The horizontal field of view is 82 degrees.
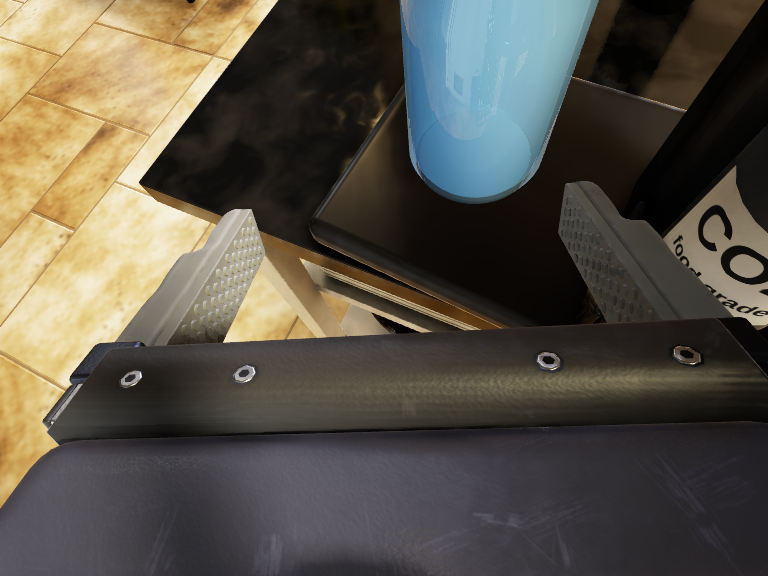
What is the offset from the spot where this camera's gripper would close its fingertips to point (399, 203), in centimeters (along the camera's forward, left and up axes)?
(13.0, -0.3, 3.1)

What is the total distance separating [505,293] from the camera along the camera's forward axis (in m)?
0.261

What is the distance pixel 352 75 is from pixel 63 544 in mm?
387

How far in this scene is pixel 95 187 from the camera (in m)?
1.474

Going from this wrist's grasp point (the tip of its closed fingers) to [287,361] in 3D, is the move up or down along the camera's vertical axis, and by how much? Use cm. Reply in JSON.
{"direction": "down", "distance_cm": 3.8}

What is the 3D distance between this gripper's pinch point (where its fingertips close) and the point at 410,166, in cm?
15.3

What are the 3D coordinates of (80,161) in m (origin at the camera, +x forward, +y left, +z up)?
(1.526, 1.056, 0.440)

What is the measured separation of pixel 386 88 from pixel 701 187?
250 millimetres

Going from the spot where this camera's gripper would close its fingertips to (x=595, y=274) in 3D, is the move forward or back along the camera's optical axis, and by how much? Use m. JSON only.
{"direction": "back", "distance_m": 0.035}

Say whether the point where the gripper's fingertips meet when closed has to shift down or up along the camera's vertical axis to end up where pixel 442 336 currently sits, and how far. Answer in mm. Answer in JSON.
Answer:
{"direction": "down", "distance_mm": 33}

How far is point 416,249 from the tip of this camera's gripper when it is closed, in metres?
0.117

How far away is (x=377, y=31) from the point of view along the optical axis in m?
0.394

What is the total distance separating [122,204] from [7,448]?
76.2 centimetres

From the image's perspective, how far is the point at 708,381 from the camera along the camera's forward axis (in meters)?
0.064

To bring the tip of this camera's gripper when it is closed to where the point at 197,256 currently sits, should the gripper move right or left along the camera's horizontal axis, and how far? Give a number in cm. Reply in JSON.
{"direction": "left", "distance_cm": 6.5}

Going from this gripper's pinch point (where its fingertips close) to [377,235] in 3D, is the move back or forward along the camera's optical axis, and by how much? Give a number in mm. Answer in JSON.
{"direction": "forward", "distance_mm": 122}

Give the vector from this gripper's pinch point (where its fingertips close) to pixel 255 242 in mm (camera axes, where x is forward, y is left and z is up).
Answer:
(1, 55, -8)

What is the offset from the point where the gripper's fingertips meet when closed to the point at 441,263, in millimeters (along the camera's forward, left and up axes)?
(110, -28, -10)

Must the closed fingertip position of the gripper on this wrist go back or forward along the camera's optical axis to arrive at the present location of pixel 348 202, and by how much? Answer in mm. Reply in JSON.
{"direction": "forward", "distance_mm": 135}

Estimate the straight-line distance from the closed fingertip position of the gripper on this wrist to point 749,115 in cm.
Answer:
13.6
